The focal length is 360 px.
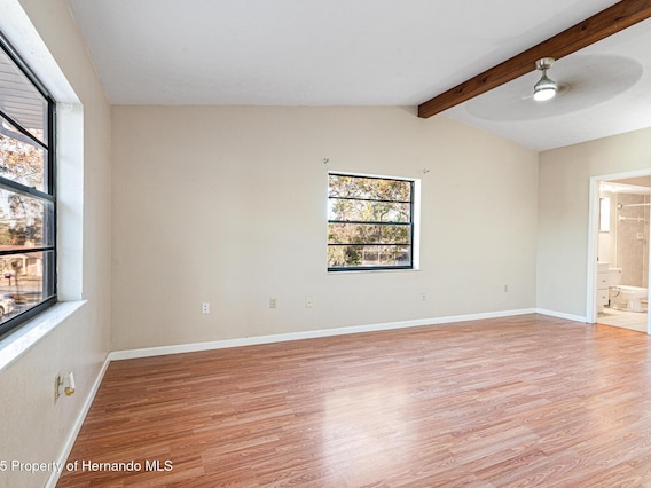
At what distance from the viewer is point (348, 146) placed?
450 centimetres

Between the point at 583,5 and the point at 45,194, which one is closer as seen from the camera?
the point at 45,194

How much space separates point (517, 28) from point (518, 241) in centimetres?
371

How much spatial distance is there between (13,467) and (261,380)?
184cm

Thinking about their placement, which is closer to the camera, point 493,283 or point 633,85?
point 633,85

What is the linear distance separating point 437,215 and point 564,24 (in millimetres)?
2642

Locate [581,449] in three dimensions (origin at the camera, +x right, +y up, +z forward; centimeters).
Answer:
(147, -118, 206)

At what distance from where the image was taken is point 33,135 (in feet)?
6.51

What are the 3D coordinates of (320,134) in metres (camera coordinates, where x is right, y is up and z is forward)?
(-0.06, 1.30, 4.33)

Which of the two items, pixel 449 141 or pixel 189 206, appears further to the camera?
pixel 449 141

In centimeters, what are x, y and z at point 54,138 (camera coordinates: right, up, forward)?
(-166, 65, 226)

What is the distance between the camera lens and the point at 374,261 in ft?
15.9

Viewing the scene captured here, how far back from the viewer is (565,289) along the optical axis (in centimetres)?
550

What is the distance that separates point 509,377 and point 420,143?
10.2 feet

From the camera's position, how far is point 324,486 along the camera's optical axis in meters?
1.77

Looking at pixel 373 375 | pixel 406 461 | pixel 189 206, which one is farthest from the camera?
pixel 189 206

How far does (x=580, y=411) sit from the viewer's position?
250 centimetres

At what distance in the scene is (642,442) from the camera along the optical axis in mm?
2125

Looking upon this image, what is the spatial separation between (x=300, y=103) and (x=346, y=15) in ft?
5.59

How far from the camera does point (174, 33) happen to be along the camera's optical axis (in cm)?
244

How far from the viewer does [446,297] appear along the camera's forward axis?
518 cm

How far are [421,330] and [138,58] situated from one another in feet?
13.6

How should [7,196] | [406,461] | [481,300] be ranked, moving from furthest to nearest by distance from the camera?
[481,300], [406,461], [7,196]
